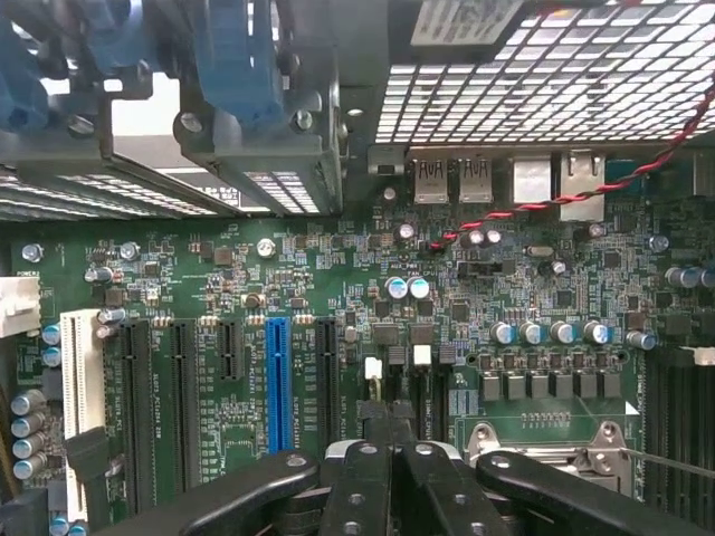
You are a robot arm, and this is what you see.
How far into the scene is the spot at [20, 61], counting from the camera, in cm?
The camera is 7 cm from the spot at [20, 61].
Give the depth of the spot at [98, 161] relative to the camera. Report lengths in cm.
Looks like 8 cm.
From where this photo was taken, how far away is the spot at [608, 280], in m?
It's about 0.19 m away.
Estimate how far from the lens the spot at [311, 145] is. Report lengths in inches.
It's about 3 in away.
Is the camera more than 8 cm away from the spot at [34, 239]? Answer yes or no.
yes
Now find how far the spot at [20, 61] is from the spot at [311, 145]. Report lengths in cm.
About 5 cm.
